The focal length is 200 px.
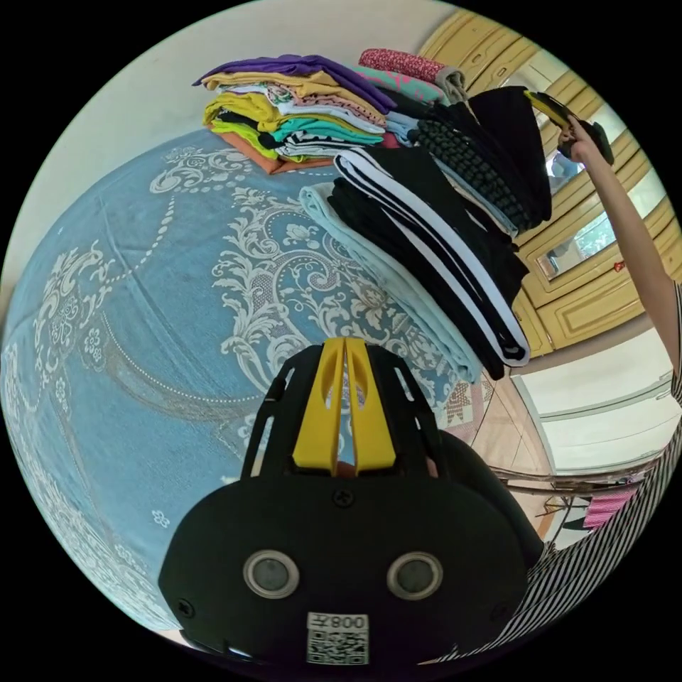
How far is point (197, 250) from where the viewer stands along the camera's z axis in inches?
9.77

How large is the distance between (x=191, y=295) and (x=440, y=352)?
0.41m

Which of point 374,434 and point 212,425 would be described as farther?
point 212,425

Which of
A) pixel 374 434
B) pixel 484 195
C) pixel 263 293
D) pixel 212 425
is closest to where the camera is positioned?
pixel 374 434

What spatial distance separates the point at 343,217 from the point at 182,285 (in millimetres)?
276

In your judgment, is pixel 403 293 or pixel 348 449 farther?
pixel 403 293

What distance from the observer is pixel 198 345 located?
22.2 centimetres

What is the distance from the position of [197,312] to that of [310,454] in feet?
0.88

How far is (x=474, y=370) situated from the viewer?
0.29 meters

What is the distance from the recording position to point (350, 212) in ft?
0.93

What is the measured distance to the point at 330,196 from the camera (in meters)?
0.29

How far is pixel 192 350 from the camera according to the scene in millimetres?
217

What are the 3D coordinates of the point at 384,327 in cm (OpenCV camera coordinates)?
(6.6, -3.2, 32.1)

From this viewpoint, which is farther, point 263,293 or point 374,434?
point 263,293

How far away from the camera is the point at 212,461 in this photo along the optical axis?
0.623ft

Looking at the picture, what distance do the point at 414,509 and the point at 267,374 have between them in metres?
0.23

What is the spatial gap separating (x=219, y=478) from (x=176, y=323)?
211mm

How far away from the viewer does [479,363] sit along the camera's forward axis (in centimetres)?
29.4

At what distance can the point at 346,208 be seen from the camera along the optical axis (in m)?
0.28

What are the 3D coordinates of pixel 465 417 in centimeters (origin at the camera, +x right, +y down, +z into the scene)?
(81.0, 47.1, 113.8)

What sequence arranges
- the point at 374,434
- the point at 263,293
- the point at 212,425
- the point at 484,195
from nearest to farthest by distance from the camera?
the point at 374,434 → the point at 212,425 → the point at 263,293 → the point at 484,195

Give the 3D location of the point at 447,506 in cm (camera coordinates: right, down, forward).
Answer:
(3.1, 4.7, 4.2)
